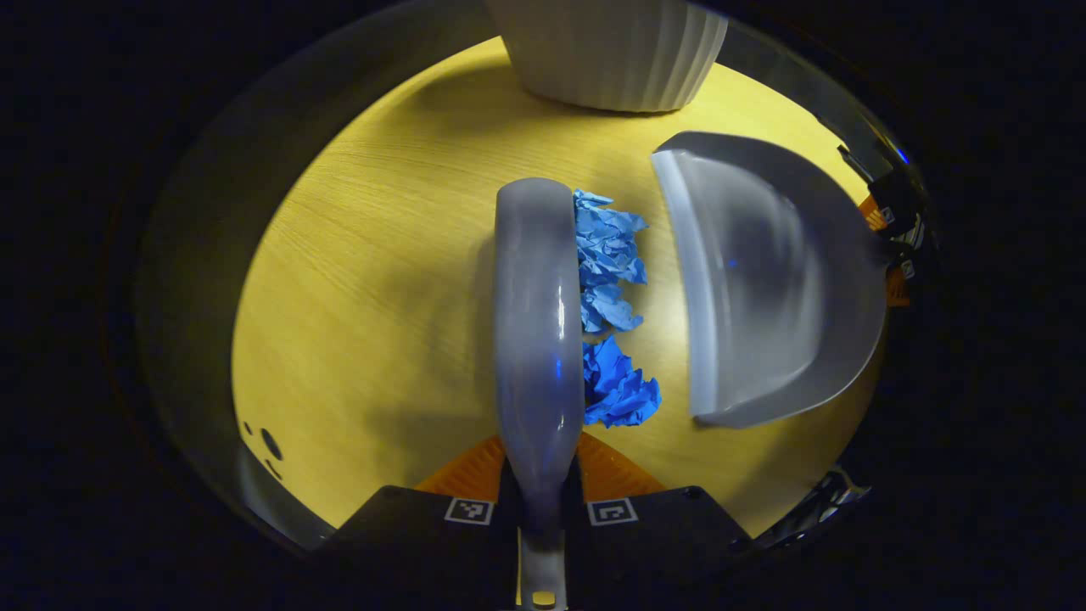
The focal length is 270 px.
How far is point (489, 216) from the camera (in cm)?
16.2
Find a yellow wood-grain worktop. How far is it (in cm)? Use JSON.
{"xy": [381, 281], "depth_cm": 16.2}
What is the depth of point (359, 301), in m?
0.16
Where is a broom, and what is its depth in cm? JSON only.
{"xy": [537, 322], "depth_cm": 10.9}
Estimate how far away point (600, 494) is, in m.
0.08
